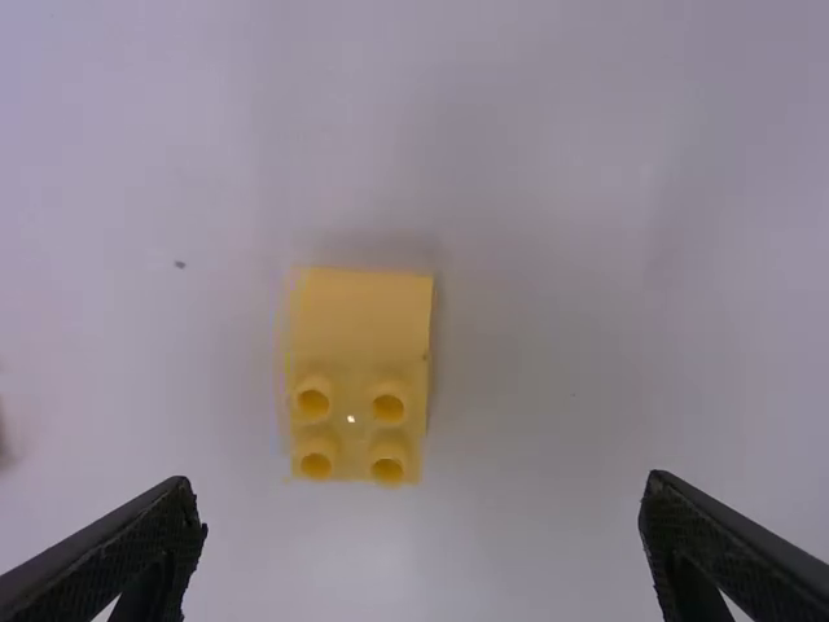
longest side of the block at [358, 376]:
1.9 inches
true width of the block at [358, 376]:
1.3 inches
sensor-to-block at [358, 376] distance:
4.3 inches
